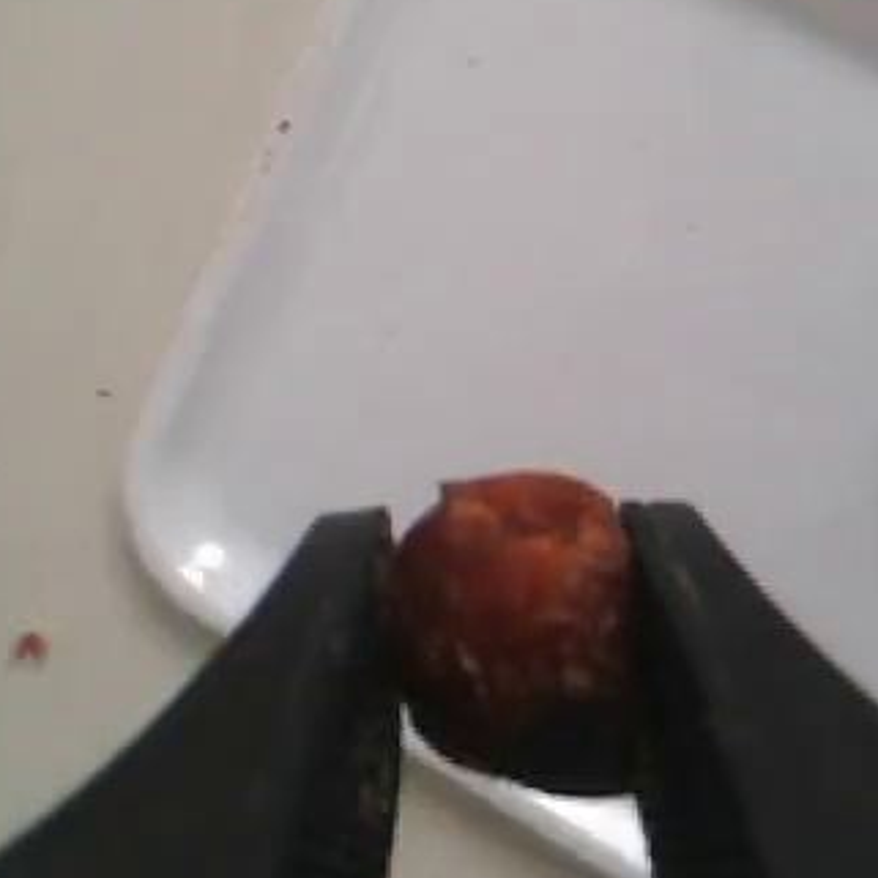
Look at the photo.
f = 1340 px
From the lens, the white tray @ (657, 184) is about 27 centimetres away.
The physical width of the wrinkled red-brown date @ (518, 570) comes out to 2 centimetres.
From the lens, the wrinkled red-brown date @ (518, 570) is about 10 centimetres away.
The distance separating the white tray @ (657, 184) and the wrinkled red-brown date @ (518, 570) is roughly 18 centimetres.
